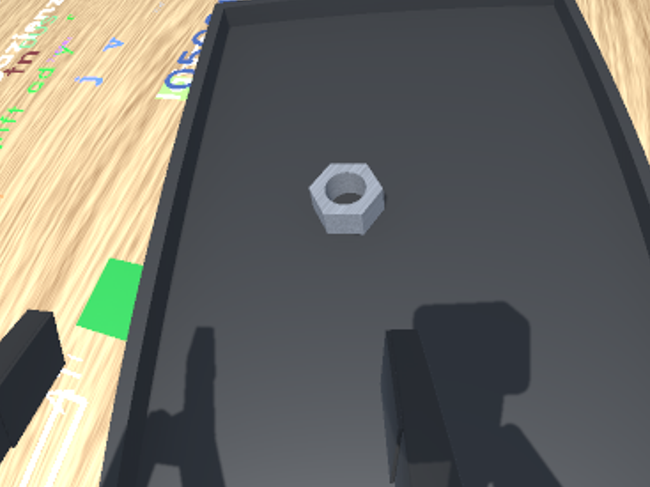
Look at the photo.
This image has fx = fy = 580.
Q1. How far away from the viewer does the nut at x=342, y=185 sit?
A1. About 24.0 cm.

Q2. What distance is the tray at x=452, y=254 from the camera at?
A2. About 22.2 cm.

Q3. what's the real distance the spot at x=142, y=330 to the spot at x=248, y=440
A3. About 5.5 cm.

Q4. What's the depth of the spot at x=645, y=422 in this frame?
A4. About 17.4 cm.

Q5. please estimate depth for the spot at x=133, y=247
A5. About 24.8 cm.

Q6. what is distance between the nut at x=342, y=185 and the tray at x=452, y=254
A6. About 5.4 cm.

